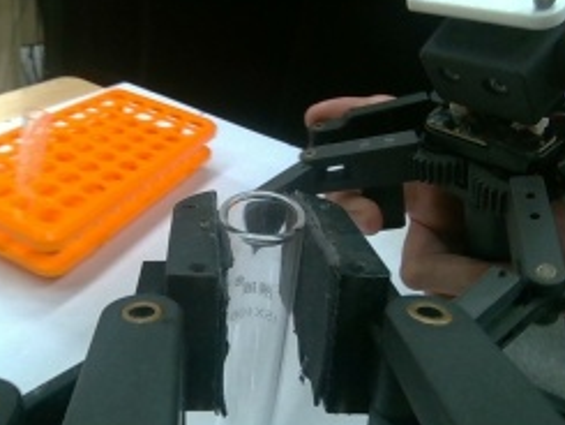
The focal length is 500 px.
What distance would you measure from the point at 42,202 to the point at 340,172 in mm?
205

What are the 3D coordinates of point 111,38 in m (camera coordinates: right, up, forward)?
(-0.501, 0.513, 1.426)

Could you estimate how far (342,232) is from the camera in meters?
0.097

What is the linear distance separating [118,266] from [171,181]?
0.104m

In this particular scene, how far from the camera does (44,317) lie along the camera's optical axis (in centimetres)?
29.4

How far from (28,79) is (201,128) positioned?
61.07 inches

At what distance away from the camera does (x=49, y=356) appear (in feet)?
0.888

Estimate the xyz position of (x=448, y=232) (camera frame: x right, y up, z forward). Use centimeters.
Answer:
(7.5, -0.9, 24.4)

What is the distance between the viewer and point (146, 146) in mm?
412

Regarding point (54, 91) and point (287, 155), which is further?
point (54, 91)

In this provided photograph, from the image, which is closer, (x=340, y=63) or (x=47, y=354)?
(x=47, y=354)

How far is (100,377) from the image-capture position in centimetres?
5.7

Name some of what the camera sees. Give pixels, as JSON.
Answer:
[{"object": "clear glossy tube", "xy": [257, 299]}, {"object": "clear test tube", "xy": [257, 333]}]

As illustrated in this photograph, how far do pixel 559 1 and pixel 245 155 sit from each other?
0.405 meters

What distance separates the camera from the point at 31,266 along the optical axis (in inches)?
11.98

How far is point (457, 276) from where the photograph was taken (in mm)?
230

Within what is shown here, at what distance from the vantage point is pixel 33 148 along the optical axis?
0.928ft

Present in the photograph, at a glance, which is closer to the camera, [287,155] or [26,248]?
[26,248]
